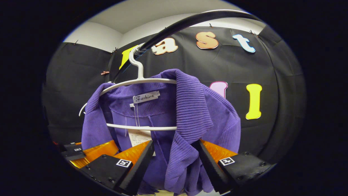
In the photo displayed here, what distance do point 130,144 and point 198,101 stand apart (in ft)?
0.56

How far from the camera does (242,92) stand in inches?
18.93

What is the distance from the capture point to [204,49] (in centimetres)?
58.4

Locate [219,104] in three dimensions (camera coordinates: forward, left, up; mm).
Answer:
(130, -73, -11)

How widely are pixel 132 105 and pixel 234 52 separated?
0.81 metres

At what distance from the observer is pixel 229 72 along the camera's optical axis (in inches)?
20.61

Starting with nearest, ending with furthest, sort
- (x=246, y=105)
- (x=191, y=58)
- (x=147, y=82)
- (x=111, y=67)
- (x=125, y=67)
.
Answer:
(x=147, y=82) < (x=125, y=67) < (x=246, y=105) < (x=191, y=58) < (x=111, y=67)

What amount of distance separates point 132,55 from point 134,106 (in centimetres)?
11.6

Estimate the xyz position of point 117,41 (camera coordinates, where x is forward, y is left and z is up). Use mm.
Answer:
(1338, 1307, 1489)

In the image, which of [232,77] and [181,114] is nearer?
[181,114]

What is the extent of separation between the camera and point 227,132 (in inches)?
4.55

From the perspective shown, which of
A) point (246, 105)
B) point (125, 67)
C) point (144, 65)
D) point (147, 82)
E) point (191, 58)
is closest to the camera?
point (147, 82)

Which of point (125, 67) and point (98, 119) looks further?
point (125, 67)

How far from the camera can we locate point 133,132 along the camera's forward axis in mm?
155

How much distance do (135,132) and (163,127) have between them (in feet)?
0.20

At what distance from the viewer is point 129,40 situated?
1.31 meters

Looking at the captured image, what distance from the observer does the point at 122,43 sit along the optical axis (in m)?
1.37

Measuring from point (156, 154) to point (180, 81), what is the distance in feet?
0.56

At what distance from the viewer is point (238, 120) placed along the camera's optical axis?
4.78 inches

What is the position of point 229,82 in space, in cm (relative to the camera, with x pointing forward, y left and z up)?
(51.4, -37.4, 11.8)

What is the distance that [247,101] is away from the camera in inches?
18.21

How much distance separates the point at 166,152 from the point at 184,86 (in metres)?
0.15

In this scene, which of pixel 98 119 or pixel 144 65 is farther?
pixel 144 65
